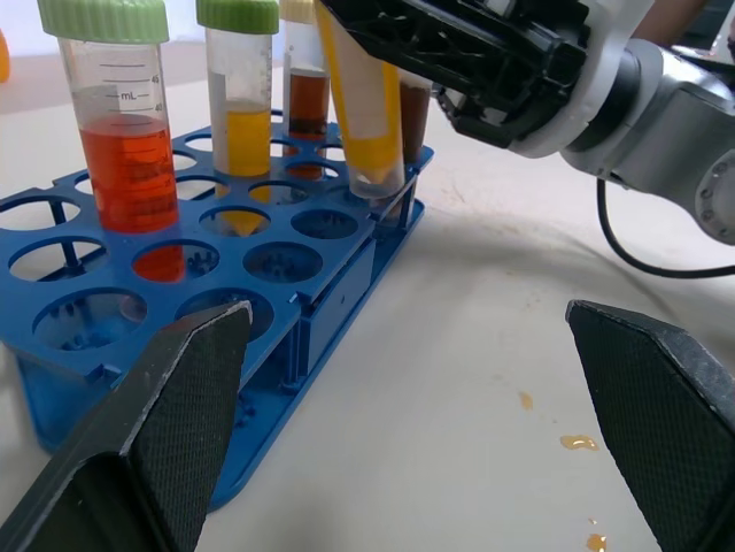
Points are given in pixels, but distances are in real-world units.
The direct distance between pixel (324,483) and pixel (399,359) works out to 0.065 m.
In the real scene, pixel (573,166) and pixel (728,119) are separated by 0.063 m, point to point.
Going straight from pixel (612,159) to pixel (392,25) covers 0.125 m.
